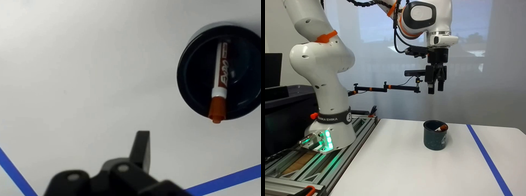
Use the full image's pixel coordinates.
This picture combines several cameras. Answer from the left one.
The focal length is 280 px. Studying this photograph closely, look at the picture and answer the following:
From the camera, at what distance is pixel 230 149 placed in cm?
41.1

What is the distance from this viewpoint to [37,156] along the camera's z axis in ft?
1.63

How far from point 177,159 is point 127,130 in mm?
94

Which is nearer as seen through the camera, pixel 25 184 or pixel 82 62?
pixel 82 62

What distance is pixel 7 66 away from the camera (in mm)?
444

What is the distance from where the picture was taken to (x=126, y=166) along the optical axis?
11.7 cm

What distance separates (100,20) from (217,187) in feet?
1.03

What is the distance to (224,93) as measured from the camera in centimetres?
29.7

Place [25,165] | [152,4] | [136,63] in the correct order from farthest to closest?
[25,165] > [136,63] > [152,4]

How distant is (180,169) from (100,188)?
0.35m

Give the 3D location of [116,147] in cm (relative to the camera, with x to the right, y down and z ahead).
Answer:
(-2.2, 8.1, 45.6)

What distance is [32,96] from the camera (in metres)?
0.45

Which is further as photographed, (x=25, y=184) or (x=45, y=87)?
(x=25, y=184)

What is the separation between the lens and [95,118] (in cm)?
44.4

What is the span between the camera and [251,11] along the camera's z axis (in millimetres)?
338

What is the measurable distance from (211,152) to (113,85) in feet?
0.60

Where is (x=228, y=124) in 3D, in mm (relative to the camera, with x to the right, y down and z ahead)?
(148, 40, 398)
